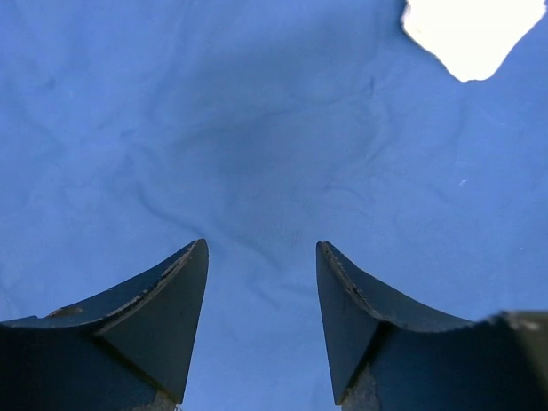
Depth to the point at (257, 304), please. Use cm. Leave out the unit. 28.1
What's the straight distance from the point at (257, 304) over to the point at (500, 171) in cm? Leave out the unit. 21.1
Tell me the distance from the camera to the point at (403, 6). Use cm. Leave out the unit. 21.4
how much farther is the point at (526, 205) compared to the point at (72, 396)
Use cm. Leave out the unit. 20.9
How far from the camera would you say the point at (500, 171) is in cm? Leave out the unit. 25.5
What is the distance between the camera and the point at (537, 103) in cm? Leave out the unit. 23.9
